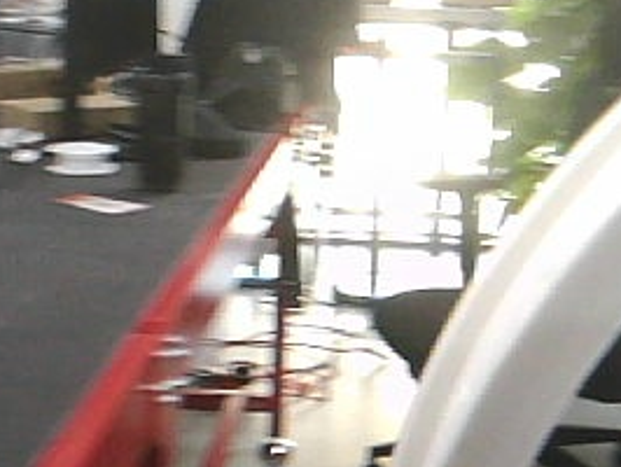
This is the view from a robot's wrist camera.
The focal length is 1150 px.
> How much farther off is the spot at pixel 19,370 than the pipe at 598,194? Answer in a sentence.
The front-to-back separation from the pipe at 598,194 back to the spot at pixel 19,370 is 98.9 cm.
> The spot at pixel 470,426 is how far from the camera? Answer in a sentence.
Seen from the camera, the spot at pixel 470,426 lies at a depth of 8.9 cm.
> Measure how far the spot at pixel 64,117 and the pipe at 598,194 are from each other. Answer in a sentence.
distance from the spot at pixel 64,117 to the pipe at 598,194 is roughly 205.6 cm
